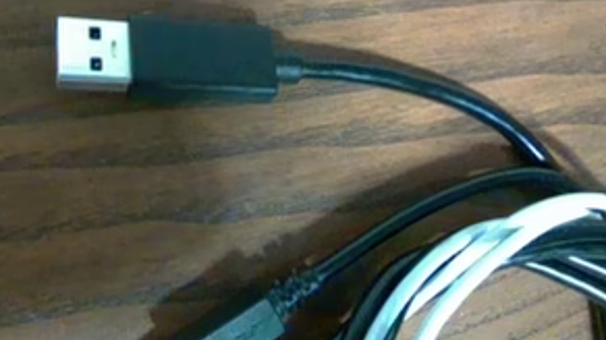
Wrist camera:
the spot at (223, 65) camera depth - 5 in
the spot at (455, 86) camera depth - 6 in
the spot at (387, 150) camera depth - 6 in
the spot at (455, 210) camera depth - 6 in
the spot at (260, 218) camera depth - 5 in
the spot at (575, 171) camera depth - 6 in
